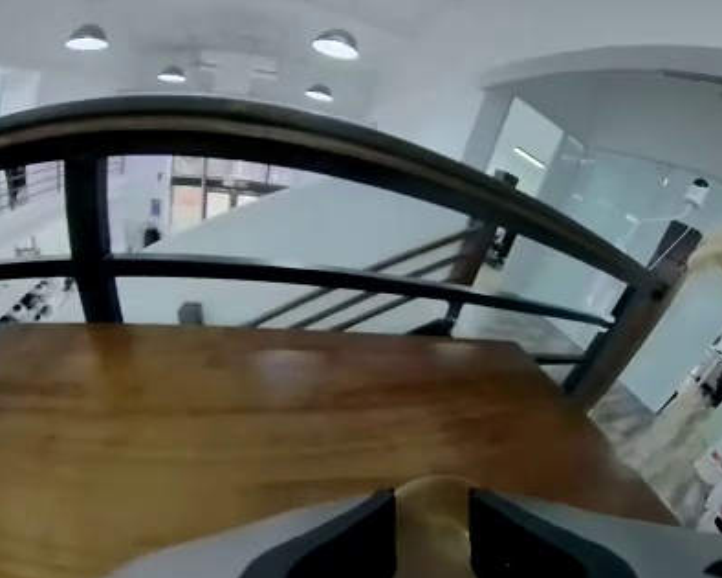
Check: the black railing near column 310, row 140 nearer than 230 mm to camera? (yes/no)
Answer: No
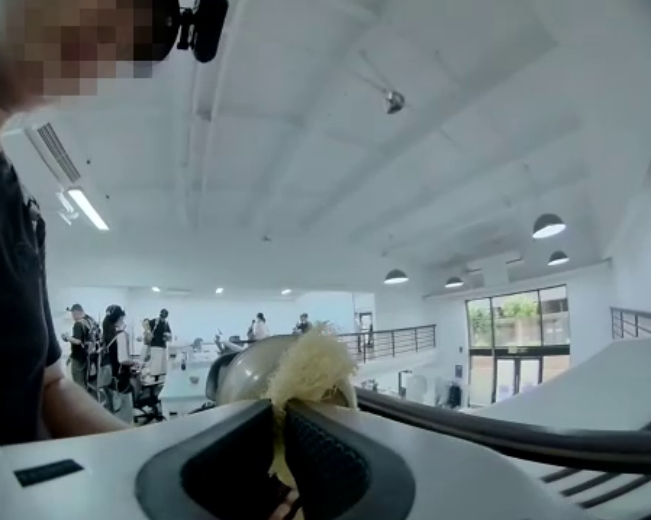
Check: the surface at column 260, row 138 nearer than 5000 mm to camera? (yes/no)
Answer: Yes
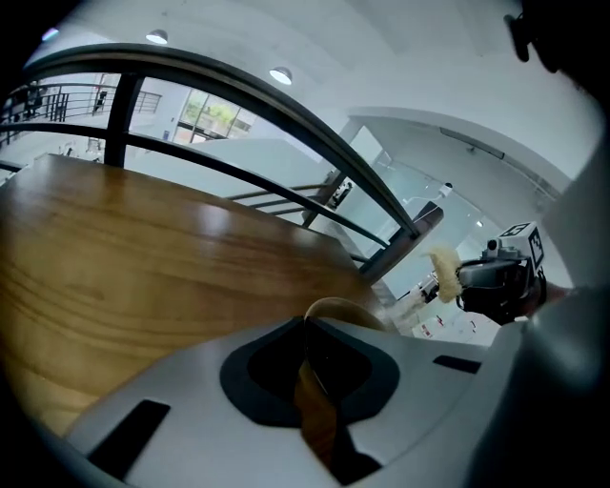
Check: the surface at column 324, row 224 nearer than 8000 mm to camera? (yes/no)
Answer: Yes
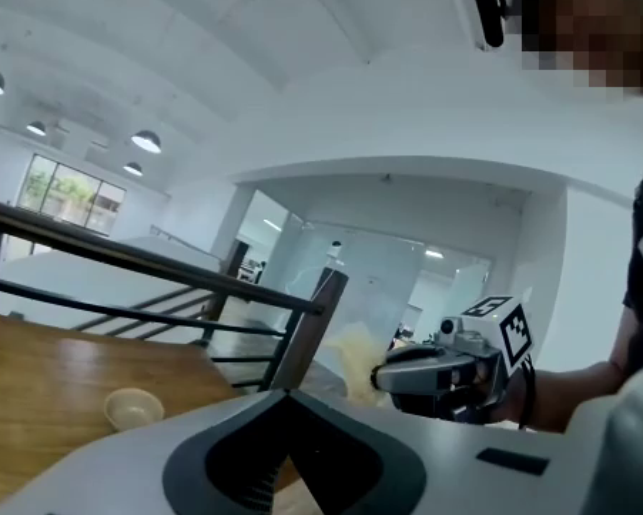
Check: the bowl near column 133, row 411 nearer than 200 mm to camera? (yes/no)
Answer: No
